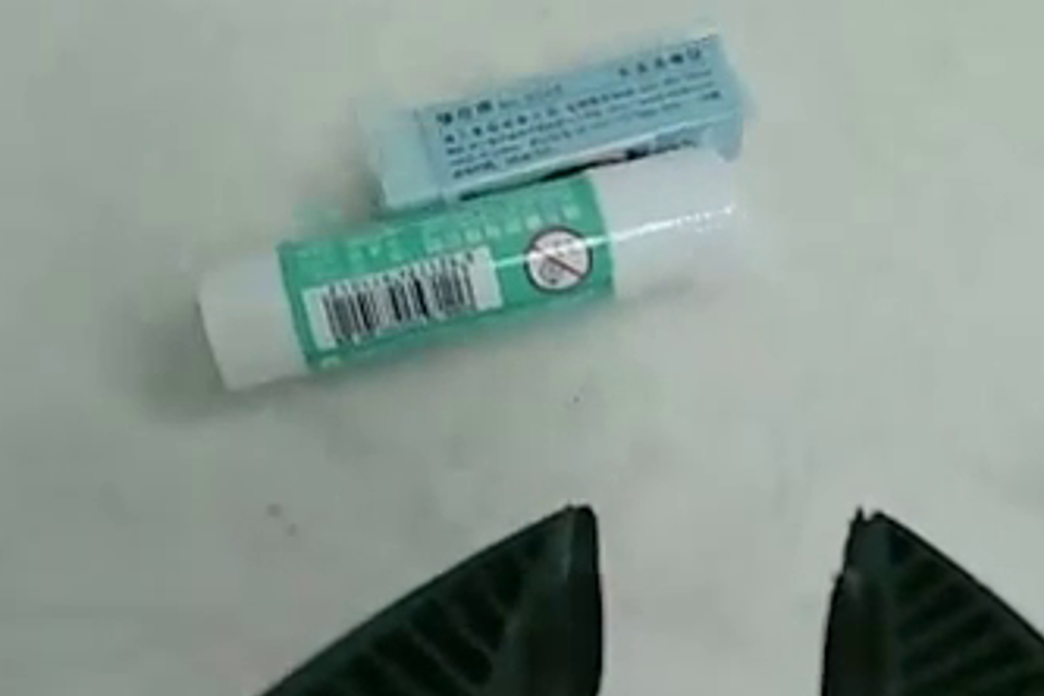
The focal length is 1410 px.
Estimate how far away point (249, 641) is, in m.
0.215
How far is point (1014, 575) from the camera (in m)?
0.227
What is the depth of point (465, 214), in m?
0.216
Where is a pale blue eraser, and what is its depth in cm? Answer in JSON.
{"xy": [556, 117], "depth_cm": 22.4}
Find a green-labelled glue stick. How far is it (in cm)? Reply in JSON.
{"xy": [459, 277], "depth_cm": 21.3}
